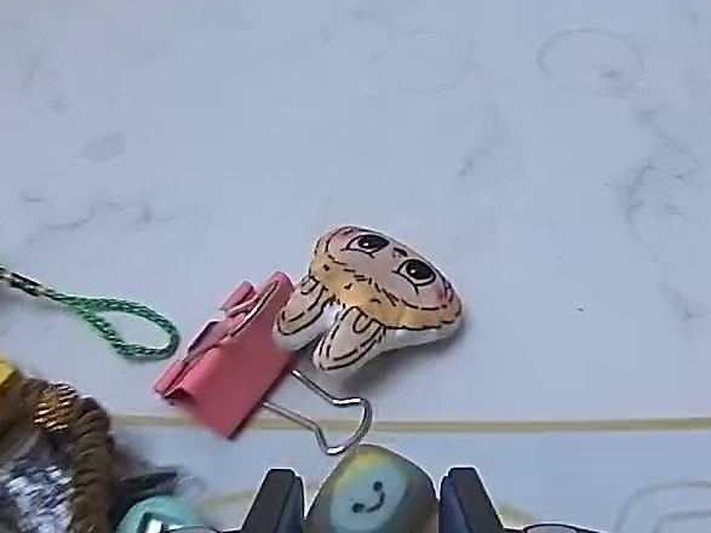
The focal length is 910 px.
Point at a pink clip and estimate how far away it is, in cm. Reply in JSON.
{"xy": [233, 362], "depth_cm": 27.9}
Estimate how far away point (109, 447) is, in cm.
25.9
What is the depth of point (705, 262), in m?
0.300
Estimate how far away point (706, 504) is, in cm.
24.8
